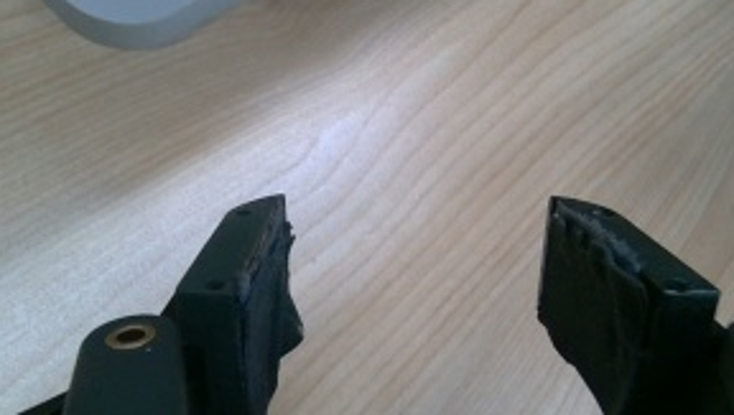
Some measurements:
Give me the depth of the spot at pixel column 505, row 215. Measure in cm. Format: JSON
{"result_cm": 19.5}

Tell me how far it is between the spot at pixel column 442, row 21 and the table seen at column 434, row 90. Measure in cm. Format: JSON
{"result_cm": 3.3}

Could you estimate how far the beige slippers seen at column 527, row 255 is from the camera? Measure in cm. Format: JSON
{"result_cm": null}

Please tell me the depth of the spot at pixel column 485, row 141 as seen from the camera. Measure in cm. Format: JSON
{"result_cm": 20.4}

